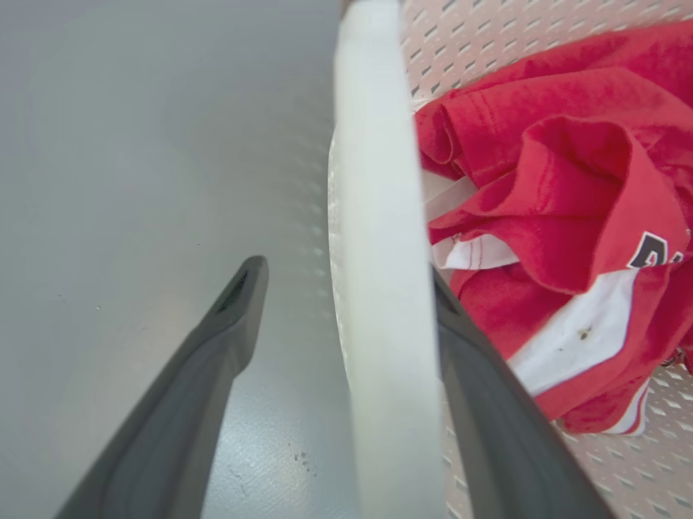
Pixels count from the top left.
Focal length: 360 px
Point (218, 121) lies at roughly 18.4 centimeters from the camera.
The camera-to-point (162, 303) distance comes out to 18.6 centimeters.
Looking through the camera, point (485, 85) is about 15.6 centimeters away.
